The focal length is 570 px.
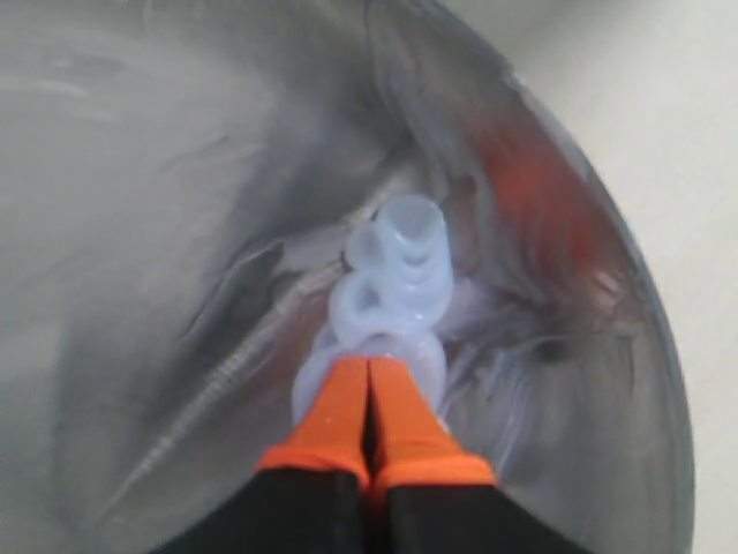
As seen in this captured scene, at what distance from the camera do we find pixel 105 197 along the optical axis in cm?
11.5

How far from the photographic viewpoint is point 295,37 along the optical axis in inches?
4.47

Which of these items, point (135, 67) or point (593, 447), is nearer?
point (135, 67)

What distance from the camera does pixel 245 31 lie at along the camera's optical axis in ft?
0.370

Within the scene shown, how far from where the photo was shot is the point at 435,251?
12.4 cm

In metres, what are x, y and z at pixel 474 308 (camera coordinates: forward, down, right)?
(0.127, 0.013, 0.024)

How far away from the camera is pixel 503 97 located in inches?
4.63

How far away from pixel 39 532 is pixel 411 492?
0.311 ft

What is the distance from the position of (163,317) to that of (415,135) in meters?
0.065

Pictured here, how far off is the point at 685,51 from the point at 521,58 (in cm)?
3.7

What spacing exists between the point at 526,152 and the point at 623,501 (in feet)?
0.277

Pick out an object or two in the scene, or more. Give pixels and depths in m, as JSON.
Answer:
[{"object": "streaky steel plate", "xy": [140, 173], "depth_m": 0.115}]

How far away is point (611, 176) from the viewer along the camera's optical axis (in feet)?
0.419

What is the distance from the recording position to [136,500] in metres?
0.123

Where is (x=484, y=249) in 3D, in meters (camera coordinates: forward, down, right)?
(0.125, 0.000, 0.026)

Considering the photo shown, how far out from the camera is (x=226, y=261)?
0.120 m
